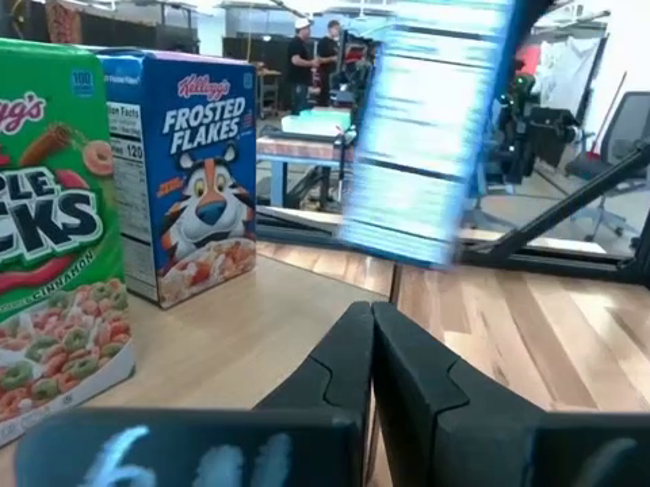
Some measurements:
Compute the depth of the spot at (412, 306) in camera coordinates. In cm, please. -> The spot at (412, 306) has a depth from the camera of 55 centimeters.
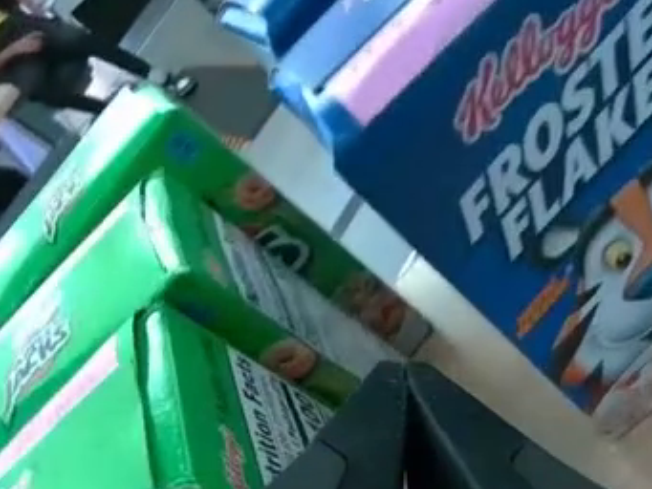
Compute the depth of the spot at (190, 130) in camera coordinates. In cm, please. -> The spot at (190, 130) has a depth from the camera of 16 centimeters.
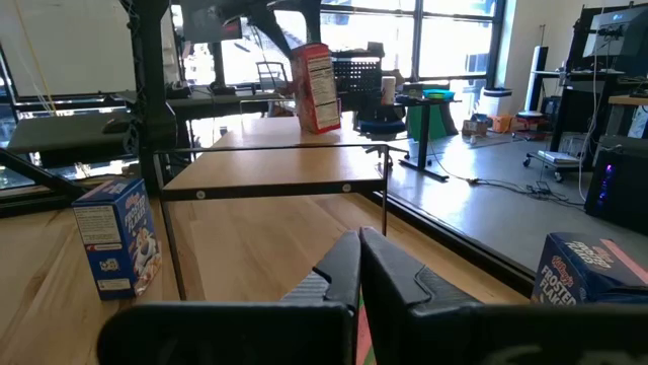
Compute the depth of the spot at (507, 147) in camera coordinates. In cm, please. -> The spot at (507, 147) has a depth from the camera of 417 centimeters.
